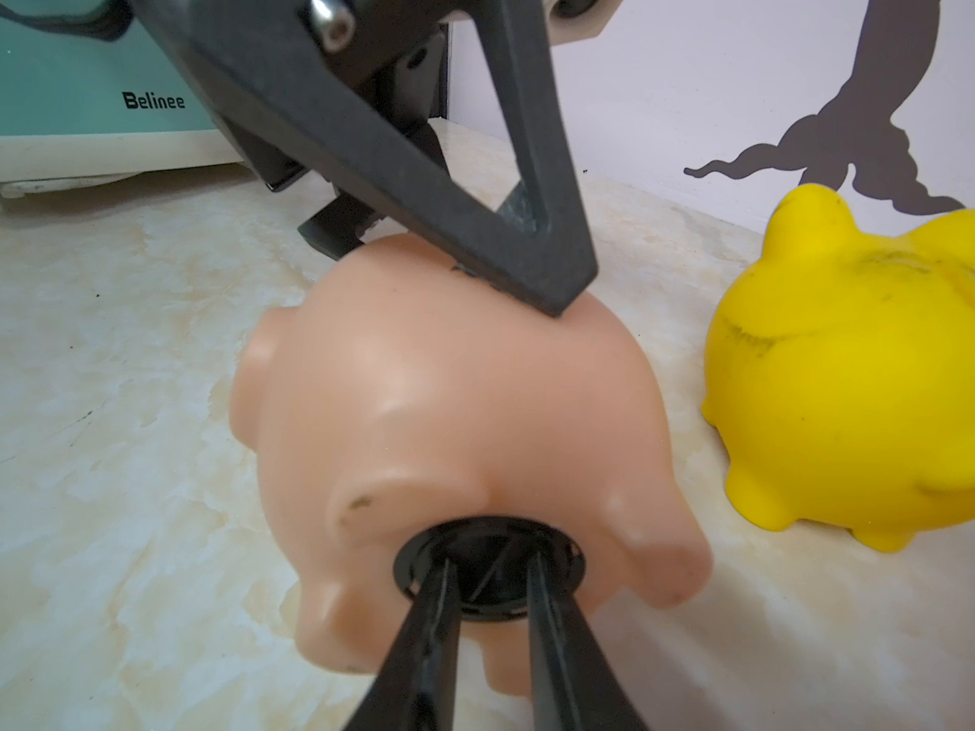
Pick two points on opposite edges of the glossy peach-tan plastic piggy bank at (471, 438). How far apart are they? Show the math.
True span ≈ 9.2 cm
Edges: (263, 502), (657, 382)
Span in pixels = sqrt((657 - 263)^2 + (502 - 382)^2) = 412 px
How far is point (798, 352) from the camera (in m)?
0.146
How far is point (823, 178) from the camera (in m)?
0.423
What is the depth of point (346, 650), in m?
0.093
